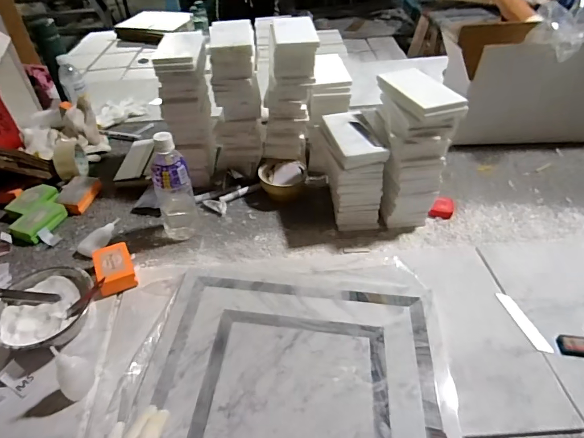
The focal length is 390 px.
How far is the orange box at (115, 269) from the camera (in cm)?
67.2
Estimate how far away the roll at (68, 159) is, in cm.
89.1
